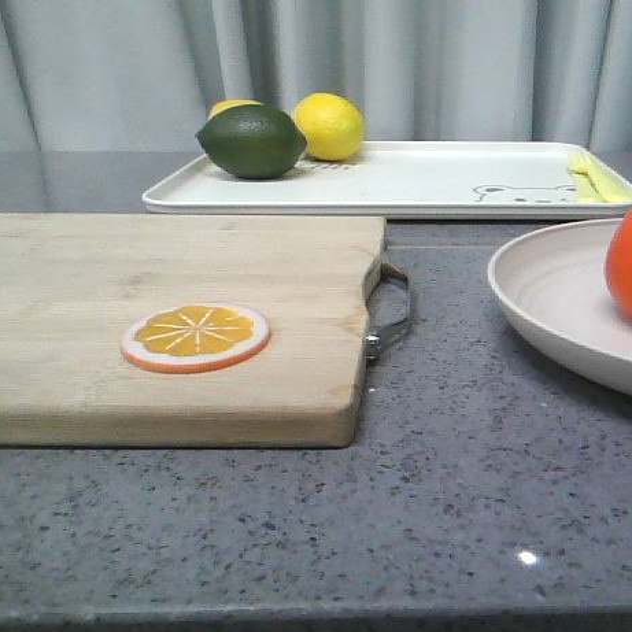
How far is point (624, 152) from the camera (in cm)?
76.9
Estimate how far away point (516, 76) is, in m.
0.723
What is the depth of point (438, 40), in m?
0.788
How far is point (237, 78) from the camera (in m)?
0.732
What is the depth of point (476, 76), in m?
0.739
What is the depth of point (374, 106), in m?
0.741
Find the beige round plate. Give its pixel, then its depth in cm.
(551, 284), 36.3 cm
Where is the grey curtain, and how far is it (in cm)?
(52, 76), 73.8 cm
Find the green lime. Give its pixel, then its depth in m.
(248, 141), 0.573 m
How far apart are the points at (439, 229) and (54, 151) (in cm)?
51.2
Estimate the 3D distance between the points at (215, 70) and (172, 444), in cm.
66.8
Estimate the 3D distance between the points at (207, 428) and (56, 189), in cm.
67.5
